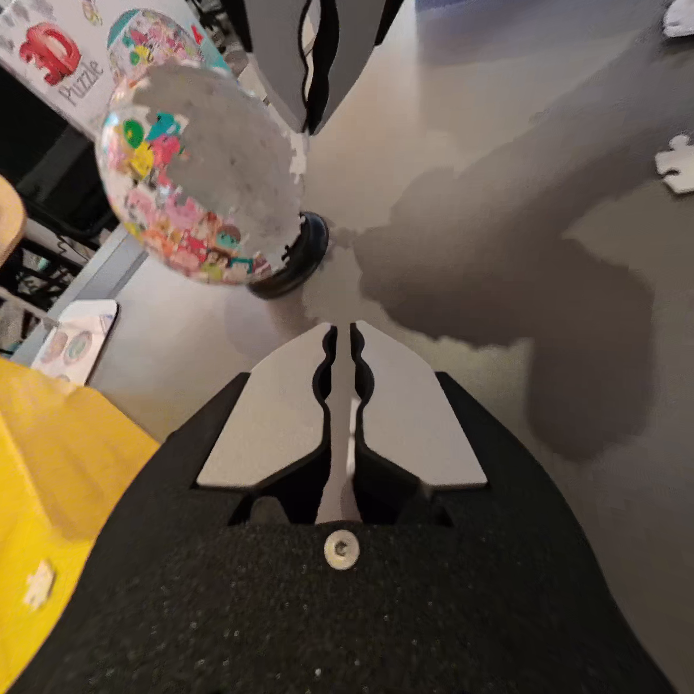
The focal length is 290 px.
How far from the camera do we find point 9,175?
116.3 centimetres

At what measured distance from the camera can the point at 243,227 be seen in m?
0.168

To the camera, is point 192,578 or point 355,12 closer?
point 192,578

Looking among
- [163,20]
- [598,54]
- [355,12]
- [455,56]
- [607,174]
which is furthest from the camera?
[163,20]

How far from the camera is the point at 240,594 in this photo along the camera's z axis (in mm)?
44

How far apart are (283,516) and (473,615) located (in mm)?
34

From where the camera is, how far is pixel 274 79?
0.459 ft

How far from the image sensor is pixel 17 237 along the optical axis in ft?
0.906

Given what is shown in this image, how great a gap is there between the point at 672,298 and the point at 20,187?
6.358 feet

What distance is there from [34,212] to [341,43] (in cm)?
179.9

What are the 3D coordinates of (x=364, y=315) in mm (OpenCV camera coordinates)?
(12, -22, 196)

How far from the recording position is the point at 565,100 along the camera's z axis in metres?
0.187

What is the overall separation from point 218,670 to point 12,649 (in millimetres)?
351

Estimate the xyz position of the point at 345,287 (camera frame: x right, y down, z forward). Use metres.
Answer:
(-0.001, -0.043, 0.213)

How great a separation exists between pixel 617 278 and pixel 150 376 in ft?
1.164

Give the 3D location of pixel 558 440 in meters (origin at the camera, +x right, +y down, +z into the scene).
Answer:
(0.091, 0.040, 0.125)

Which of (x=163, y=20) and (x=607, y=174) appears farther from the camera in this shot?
(x=163, y=20)

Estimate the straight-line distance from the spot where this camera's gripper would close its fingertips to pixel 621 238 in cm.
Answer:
14.3

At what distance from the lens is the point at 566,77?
194 mm

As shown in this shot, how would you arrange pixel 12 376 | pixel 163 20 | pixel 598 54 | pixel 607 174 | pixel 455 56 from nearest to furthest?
pixel 607 174
pixel 598 54
pixel 12 376
pixel 455 56
pixel 163 20

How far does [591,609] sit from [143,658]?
0.215ft

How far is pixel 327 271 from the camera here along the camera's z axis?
22.8cm

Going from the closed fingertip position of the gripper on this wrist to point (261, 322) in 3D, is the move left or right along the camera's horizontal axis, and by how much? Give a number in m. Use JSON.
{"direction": "left", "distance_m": 0.069}

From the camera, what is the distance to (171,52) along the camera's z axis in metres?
0.352

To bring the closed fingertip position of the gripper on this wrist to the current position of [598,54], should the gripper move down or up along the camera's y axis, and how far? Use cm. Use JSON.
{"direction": "up", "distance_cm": 18.0}

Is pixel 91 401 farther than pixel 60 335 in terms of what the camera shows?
No

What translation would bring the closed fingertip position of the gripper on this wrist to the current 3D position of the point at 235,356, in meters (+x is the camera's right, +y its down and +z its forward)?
(-0.090, 0.018, 0.095)
